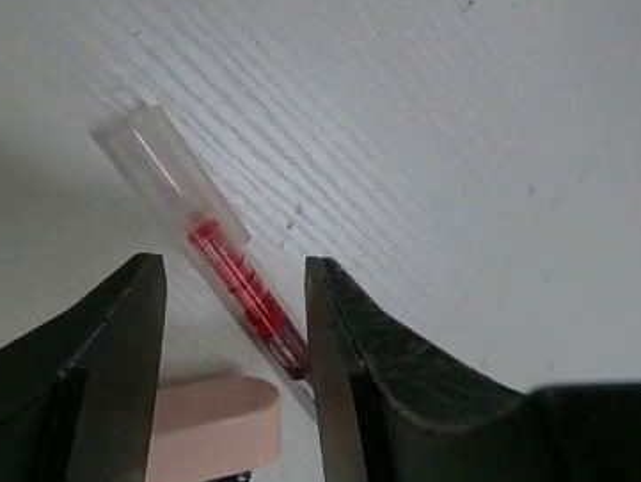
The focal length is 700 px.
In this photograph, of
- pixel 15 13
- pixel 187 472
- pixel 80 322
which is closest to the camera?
pixel 80 322

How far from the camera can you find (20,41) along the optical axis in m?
0.144

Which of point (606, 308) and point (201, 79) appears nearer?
point (201, 79)

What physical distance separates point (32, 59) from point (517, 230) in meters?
0.155

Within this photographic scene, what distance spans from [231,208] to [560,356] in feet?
0.456

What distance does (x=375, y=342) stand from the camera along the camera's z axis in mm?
96

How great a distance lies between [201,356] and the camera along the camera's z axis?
0.605 ft

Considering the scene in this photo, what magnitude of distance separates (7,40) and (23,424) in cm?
10.8

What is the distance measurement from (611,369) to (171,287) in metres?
0.177

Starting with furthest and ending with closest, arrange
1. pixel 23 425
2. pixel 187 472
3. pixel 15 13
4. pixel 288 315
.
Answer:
pixel 288 315 > pixel 187 472 > pixel 15 13 > pixel 23 425

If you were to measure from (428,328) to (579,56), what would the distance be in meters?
0.099

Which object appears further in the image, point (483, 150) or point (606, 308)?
point (606, 308)

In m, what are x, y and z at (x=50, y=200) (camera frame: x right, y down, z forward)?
(-0.063, -0.009, 0.156)

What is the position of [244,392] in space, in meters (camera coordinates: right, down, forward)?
(-0.020, 0.038, 0.178)

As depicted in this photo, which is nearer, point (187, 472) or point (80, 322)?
point (80, 322)

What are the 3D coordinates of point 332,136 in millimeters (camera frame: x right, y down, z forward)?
(3, -28, 187)

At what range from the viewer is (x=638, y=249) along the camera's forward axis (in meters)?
0.260

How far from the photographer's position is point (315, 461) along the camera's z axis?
8.38 inches

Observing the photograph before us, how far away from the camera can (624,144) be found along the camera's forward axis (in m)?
0.243

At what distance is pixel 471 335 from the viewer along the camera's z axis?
0.757 feet

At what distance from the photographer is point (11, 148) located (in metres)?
0.149

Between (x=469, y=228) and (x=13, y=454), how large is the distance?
6.96 inches

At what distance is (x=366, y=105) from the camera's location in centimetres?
19.0
